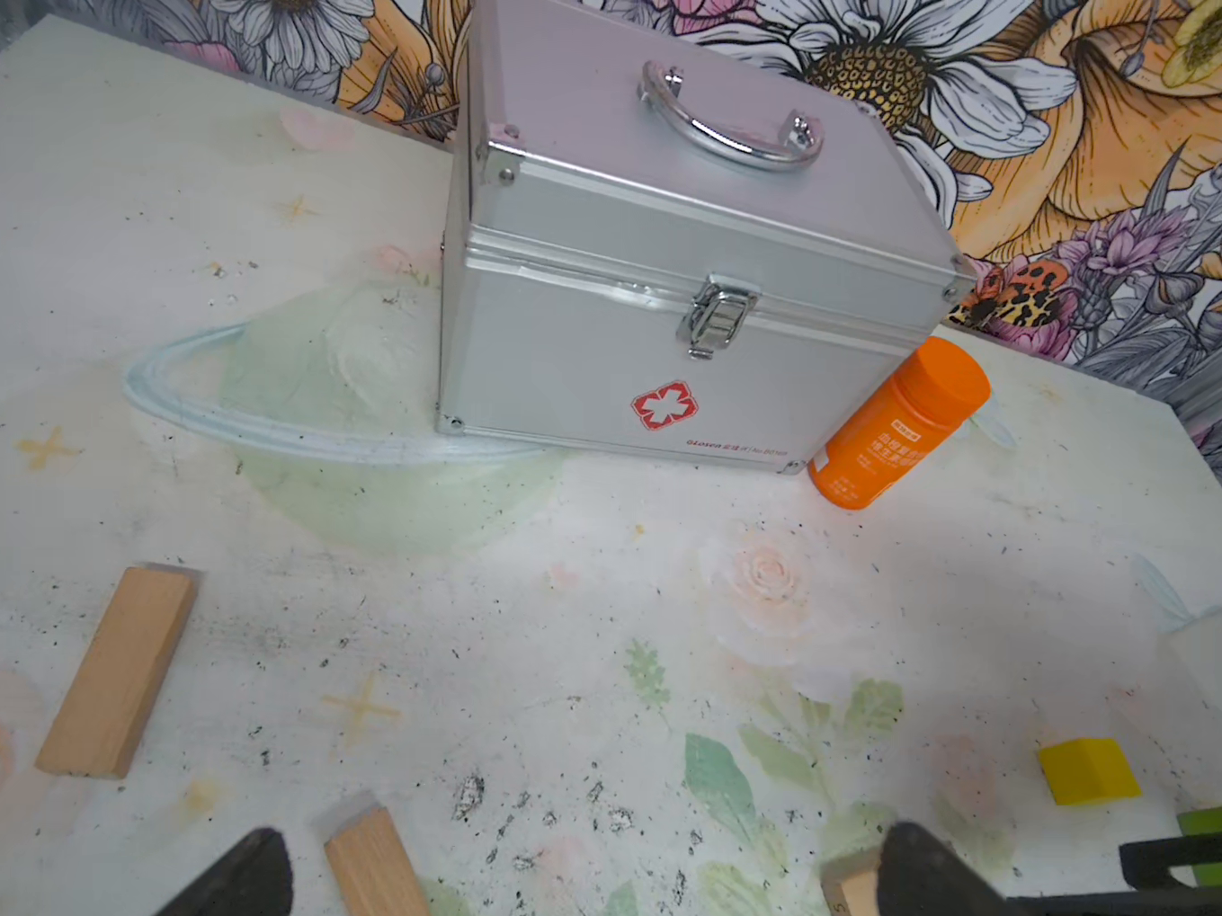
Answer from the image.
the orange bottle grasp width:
1.9 inches
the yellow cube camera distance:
13.5 inches
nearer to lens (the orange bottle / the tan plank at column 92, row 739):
the tan plank
